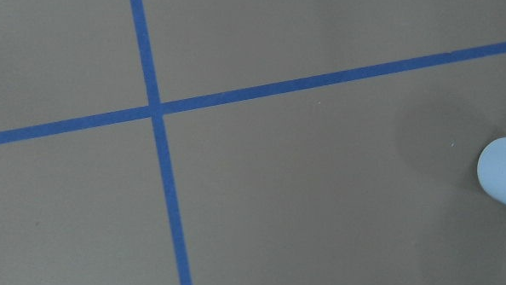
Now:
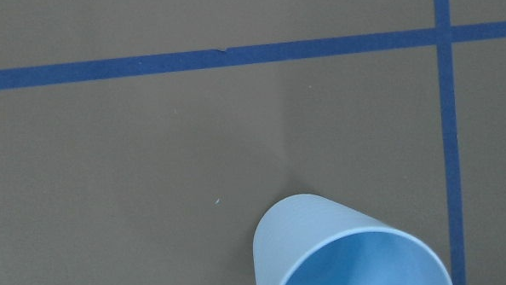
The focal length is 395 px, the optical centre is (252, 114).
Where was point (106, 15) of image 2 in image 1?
[383, 38]
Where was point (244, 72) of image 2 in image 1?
[461, 64]
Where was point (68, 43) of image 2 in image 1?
[364, 56]
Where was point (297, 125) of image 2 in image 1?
[496, 94]
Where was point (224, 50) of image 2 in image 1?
[449, 52]
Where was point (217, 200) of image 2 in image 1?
[453, 144]
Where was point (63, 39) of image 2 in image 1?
[361, 54]
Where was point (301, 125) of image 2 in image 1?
[498, 94]
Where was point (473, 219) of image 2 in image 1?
out of view
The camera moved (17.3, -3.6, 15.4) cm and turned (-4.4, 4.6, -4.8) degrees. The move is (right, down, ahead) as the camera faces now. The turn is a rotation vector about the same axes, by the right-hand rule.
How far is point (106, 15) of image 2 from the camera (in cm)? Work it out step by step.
Match in image 1: (383, 38)
Lens distortion: small
With the camera's turn undone = (383, 38) rotated by (4.4, -4.6, 4.8) degrees = (358, 18)
Parallax in x = 358 - 106 = 252 px
Pixels from centre = 358 - 252 = 106 px
Depth = (focal length * move right - pixels from centre * move ahead) / parallax = (395 * 17.3 - 106 * 15.4) / 252 = (6833.5 - 1632.4) / 252 = 5201.1 / 252 = 20.6 cm
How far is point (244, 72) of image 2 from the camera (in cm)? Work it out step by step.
Match in image 1: (461, 64)
Lens distortion: small
With the camera's turn undone = (461, 64) rotated by (4.4, -4.6, 4.8) degrees = (429, 51)
Parallax in x = 429 - 244 = 185 px
Pixels from centre = 429 - 252 = 177 px
Depth = (focal length * move right - pixels from centre * move ahead) / parallax = (395 * 17.3 - 177 * 15.4) / 185 = (6833.5 - 2725.8) / 185 = 4107.7 / 185 = 22.2 cm
